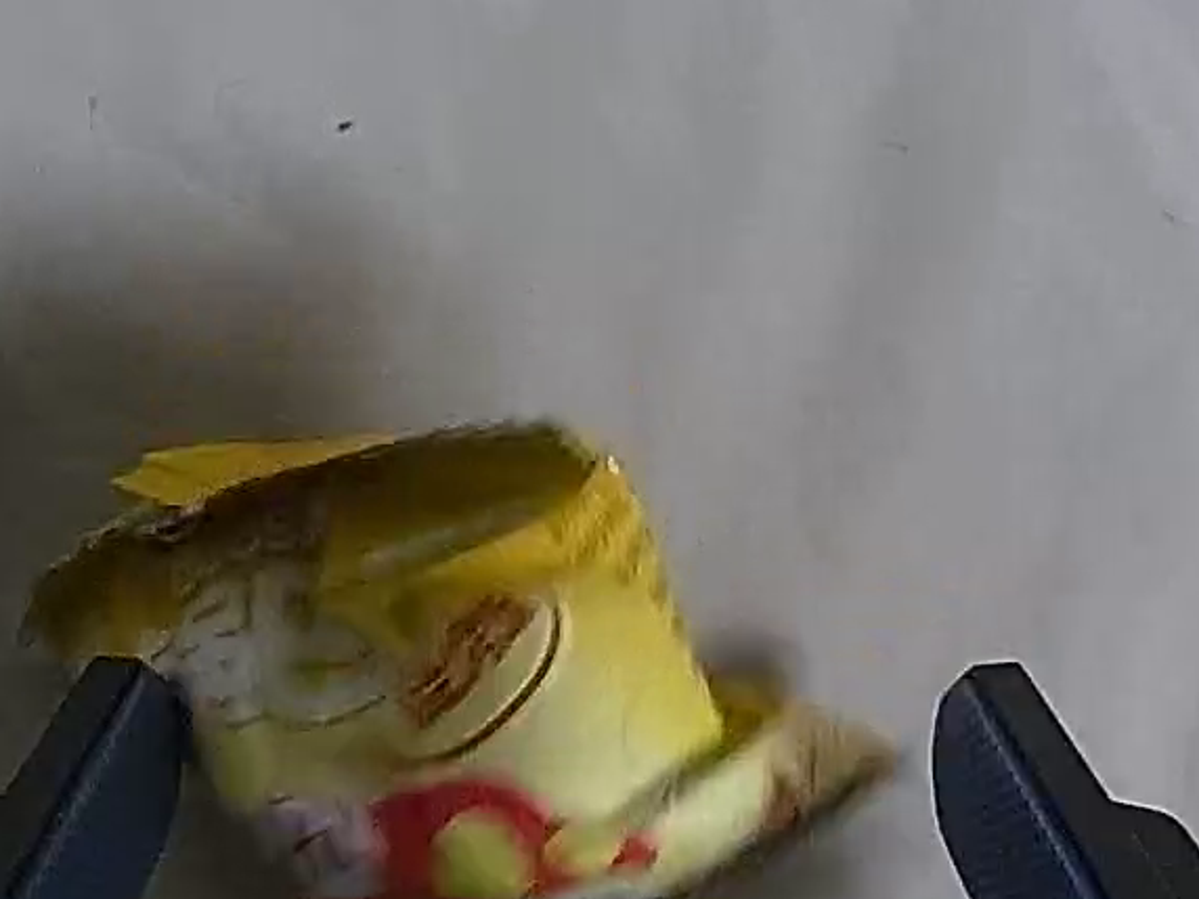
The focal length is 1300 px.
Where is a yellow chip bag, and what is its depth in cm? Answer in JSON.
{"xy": [451, 700], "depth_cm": 10.9}
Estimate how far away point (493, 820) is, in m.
0.108
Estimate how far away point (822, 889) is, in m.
0.148
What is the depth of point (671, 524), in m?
0.141
